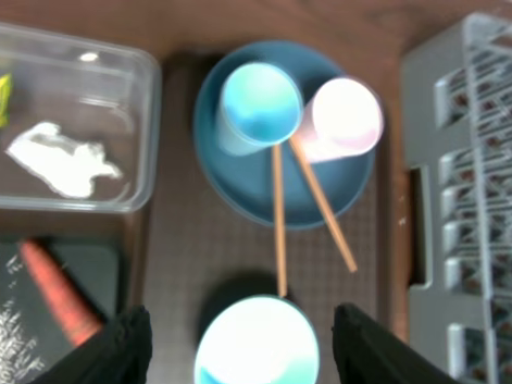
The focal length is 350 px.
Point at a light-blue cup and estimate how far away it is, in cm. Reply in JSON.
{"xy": [261, 102], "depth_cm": 34.6}
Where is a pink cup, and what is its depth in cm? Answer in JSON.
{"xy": [338, 134], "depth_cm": 34.3}
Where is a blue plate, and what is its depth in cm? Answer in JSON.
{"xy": [239, 174], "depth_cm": 39.3}
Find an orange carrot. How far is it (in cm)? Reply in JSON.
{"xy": [79, 322], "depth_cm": 30.9}
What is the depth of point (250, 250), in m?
0.387
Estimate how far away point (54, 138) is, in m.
0.323
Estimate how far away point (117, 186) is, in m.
0.356
